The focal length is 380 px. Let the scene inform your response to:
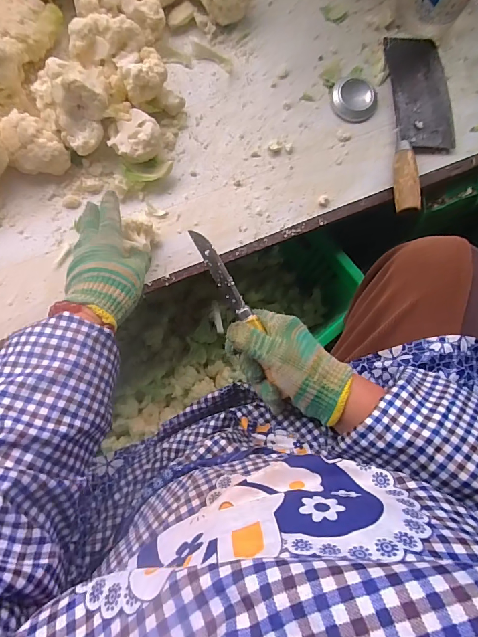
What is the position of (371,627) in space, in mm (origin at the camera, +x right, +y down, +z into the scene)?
(43, 101, 124)

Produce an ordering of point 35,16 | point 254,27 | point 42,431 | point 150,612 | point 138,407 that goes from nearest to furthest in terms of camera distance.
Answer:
1. point 150,612
2. point 42,431
3. point 35,16
4. point 254,27
5. point 138,407

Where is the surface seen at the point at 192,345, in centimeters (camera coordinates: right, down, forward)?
(-8.3, 4.8, 67.9)

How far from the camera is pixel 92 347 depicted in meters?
0.322

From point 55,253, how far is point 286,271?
432 millimetres

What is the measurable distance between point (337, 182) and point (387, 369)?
279 millimetres

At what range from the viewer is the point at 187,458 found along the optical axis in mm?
351

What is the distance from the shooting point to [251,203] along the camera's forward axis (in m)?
0.511

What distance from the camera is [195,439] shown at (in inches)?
15.40

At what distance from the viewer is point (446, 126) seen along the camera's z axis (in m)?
0.533

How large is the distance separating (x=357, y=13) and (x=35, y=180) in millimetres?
519

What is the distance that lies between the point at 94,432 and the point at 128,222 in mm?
253

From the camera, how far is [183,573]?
6.12 inches

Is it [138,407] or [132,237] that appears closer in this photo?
[132,237]

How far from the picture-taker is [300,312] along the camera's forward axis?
0.745 m

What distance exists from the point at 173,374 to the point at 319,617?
559mm

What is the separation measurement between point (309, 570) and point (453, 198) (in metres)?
0.578

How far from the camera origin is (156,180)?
504mm

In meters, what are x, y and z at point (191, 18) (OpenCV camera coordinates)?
(-0.067, -0.419, 0.531)

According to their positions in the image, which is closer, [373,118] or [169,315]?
[373,118]

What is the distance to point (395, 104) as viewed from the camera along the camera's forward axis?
53.2cm

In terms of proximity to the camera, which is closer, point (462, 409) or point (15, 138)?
point (462, 409)

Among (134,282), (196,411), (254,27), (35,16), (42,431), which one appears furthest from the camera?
(254,27)
